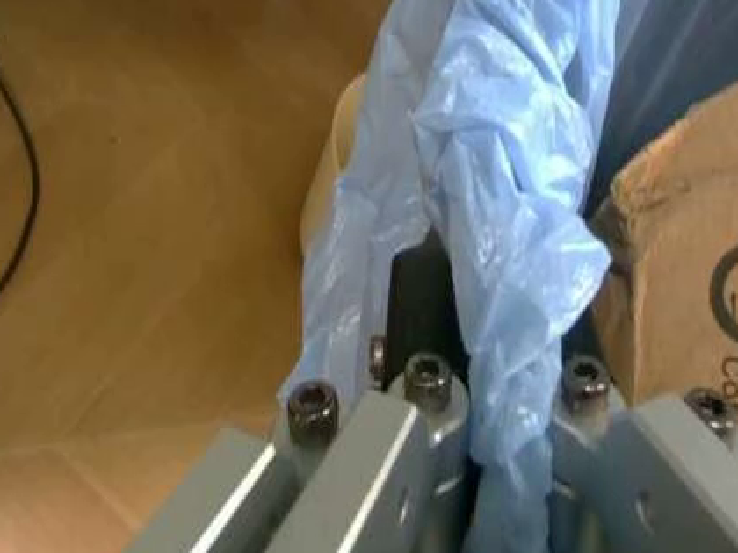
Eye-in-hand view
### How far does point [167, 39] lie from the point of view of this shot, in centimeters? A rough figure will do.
102

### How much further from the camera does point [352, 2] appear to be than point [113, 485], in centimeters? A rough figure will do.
40

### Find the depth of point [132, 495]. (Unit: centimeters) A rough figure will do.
81

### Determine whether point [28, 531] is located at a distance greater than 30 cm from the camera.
Yes.

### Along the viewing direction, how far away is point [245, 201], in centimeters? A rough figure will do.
99

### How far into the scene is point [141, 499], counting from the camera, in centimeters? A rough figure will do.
81

